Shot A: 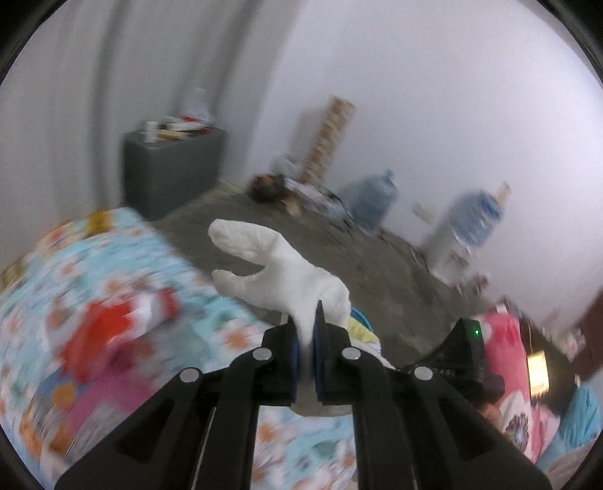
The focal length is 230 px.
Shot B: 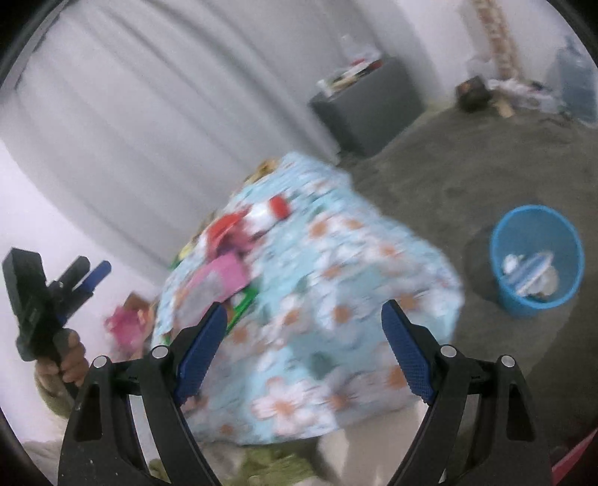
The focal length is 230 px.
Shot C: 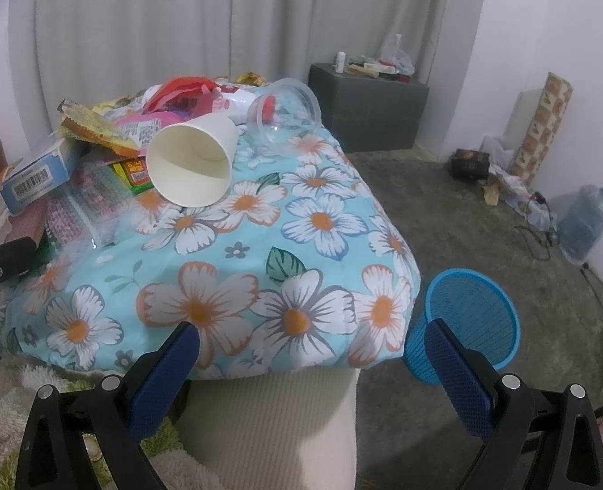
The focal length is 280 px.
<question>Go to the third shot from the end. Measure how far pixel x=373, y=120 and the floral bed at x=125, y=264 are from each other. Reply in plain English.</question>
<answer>Straight line: 1.568 m.</answer>
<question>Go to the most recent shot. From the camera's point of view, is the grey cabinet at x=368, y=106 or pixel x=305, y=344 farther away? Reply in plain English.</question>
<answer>I'd go with the grey cabinet at x=368, y=106.</answer>
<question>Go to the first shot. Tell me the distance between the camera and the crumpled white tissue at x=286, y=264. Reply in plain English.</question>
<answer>Close to 0.126 m.</answer>
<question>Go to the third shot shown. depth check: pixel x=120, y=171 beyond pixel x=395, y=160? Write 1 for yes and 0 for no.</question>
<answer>0</answer>
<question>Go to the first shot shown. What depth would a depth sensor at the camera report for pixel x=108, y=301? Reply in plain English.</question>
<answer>It's about 0.215 m away.</answer>
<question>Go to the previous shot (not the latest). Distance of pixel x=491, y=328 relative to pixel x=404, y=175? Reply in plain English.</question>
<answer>0.664 m</answer>
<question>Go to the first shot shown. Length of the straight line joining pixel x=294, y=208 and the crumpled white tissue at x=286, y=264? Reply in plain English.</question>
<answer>My estimate is 1.241 m.</answer>
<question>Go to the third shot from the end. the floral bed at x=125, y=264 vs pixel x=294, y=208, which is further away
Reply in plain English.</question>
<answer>Farther: pixel x=294, y=208</answer>
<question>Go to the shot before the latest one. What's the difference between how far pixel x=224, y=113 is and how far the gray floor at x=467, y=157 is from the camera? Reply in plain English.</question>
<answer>About 0.269 m further away.</answer>
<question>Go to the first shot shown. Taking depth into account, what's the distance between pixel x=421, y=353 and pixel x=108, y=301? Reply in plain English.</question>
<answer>Estimated: 1.143 m.</answer>
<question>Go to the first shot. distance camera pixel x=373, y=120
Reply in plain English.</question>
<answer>1.311 m or so.</answer>
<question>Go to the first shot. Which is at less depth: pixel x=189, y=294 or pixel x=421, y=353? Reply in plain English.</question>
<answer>Pixel x=189, y=294 is the nearer one.</answer>
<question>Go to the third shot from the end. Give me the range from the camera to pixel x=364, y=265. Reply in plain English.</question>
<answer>Estimated at 1.252 m.</answer>
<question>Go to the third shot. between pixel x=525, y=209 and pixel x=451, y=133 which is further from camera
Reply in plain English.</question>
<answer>The more distant is pixel x=451, y=133.</answer>
